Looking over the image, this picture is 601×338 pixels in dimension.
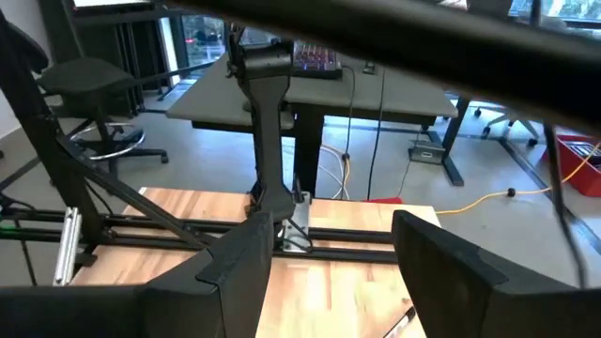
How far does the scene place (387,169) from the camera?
2295 millimetres

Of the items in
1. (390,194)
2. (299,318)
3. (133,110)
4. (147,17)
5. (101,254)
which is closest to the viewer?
(299,318)

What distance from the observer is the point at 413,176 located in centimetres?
223.6

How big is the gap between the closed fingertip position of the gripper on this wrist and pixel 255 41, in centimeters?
36.8

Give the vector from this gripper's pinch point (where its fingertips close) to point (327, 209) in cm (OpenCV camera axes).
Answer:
(4.2, 8.1, 65.0)

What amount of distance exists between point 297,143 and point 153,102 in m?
2.496

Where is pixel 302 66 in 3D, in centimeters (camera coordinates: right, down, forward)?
(-1.0, -30.6, 89.4)

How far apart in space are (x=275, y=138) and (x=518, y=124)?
336.9cm

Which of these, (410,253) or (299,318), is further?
(299,318)

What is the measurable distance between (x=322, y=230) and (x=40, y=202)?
6.479ft

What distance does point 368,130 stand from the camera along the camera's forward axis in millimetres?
2764

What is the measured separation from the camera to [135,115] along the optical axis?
8.695ft

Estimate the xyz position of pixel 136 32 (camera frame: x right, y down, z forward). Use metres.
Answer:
(-1.403, -1.137, 2.483)

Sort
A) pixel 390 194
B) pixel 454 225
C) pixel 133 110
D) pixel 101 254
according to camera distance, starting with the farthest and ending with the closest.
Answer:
pixel 133 110 > pixel 390 194 > pixel 454 225 > pixel 101 254

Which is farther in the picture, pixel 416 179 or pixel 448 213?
pixel 416 179

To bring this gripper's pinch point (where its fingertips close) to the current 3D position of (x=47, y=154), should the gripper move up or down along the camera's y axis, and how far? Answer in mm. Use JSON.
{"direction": "up", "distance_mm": 44}

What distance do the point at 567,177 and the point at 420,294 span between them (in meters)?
2.912

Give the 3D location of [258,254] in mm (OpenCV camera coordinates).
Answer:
(-13, 23, 84)

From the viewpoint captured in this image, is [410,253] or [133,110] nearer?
[410,253]

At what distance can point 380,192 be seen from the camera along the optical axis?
6.815 feet

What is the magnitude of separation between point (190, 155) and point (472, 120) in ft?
8.800

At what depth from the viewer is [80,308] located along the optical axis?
3.5 centimetres

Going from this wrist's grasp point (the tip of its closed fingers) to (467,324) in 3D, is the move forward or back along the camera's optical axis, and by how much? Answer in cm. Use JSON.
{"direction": "back", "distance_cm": 4.4}

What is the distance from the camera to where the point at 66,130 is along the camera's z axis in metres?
2.417

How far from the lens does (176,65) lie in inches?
118.93

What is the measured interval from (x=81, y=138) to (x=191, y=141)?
722 millimetres

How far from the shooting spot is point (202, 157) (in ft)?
7.306
